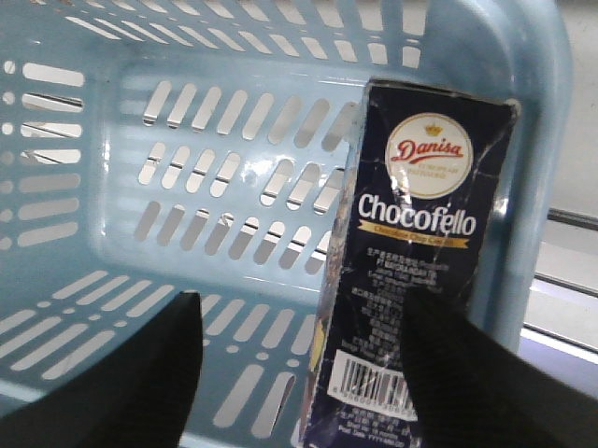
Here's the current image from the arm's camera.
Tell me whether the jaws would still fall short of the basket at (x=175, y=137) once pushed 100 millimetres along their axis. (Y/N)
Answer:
Y
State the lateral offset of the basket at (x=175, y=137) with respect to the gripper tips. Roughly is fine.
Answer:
Left by 0.08 metres
